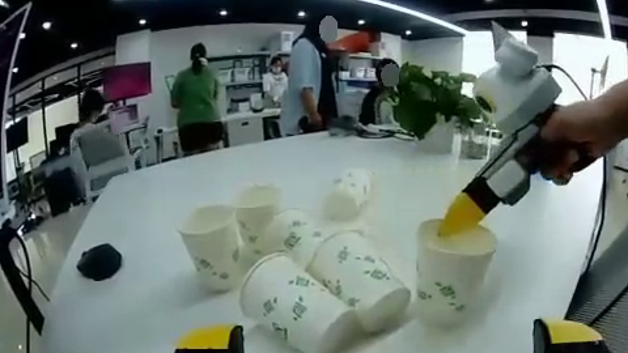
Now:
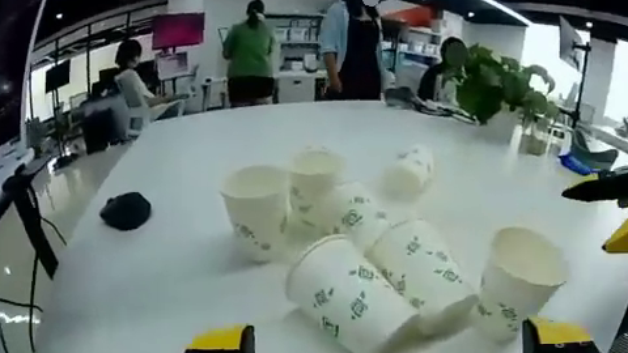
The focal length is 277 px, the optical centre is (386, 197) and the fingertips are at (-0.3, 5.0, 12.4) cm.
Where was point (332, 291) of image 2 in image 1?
[276, 300]
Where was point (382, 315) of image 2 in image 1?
[321, 315]
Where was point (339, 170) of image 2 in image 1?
[277, 201]
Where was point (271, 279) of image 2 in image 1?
[231, 304]
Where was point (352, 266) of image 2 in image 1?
[290, 276]
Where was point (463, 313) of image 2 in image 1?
[401, 305]
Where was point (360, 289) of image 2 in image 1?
[298, 294]
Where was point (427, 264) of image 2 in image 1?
[357, 268]
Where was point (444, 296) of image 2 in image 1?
[375, 292]
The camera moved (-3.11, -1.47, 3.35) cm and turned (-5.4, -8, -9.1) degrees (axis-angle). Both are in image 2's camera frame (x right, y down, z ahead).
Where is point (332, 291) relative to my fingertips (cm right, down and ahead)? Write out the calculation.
In image 1: (276, 300)
Lens distortion: too large to triangulate
Depth by eye ≈ 17.6 cm
Right of the camera ≈ -3.7 cm
Down from the camera ≈ 6.3 cm
Offset = (right, down, depth) − fingertips = (-3.7, 6.3, 17.6) − (-0.3, 5.0, 12.4) = (-3.4, 1.3, 5.2) cm
Between the fingers? no
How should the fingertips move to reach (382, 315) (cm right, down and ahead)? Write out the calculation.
In image 1: (321, 315)
Lens distortion: small
With the camera's turn undone = (321, 315) rotated by (5.4, 8, 9.1) degrees = (347, 275)
Parallax in y = 275 − 315 = -40 px
Pixels from centre = 275 − 197 = 78 px
Depth = (focal length × move down − pixels from centre × move ahead) ÷ parallax = (277 × (-1.47) − 78 × 3.35) ÷ (-40) = (-407.19 − 261.3) ÷ (-40) = -668.49 ÷ (-40) = 16.7 cm
Right of the camera ≈ -0.3 cm
Down from the camera ≈ 7.6 cm
Offset = (right, down, depth) − fingertips = (-0.3, 7.6, 16.7) − (-0.3, 5.0, 12.4) = (0.0, 2.6, 4.3) cm
Between the fingers? no
